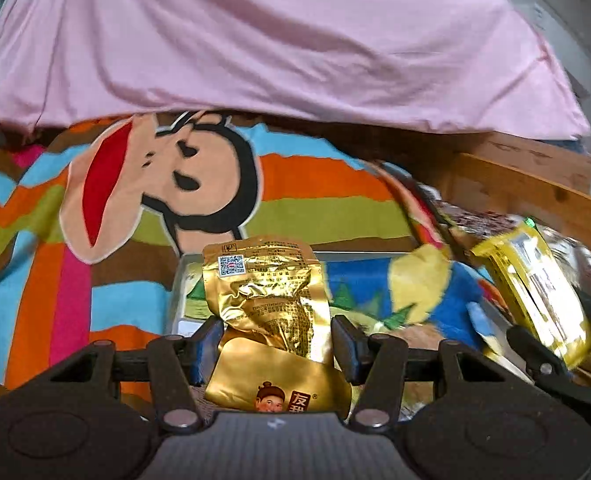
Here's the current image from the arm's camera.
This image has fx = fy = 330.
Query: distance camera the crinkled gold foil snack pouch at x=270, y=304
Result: Roughly 0.144 m.
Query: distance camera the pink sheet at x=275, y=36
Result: Roughly 0.556 m.
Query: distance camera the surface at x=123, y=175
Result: Roughly 0.398 m.
